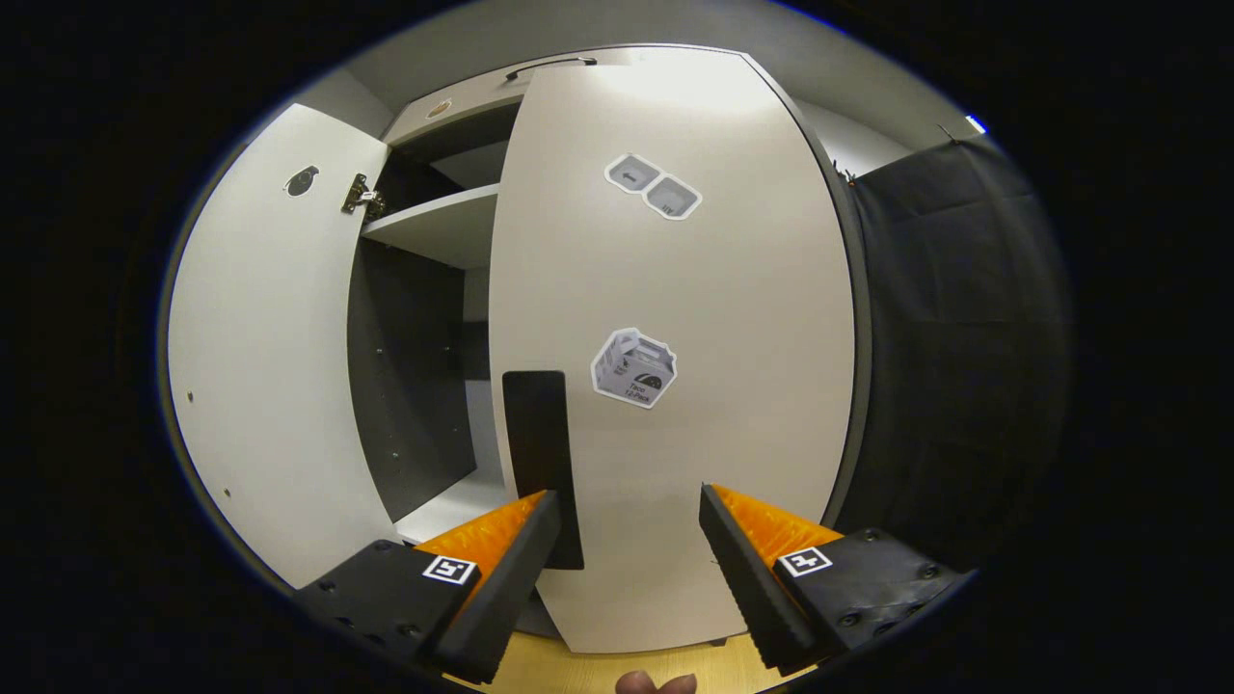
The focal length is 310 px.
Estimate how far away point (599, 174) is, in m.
0.166
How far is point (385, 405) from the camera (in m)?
0.327
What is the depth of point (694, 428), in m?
0.174
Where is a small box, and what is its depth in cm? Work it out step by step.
Position in the image: (636, 360)
Opposite edges: (600, 351), (667, 387)
Size in pixels = √((667 - 600)² + (387 - 351)²) = 76 px
Actual size ≈ 4.4 cm
Depth = focal length · actual size / size in pixels = 310 · 4.4 / 76 = 17.9 cm
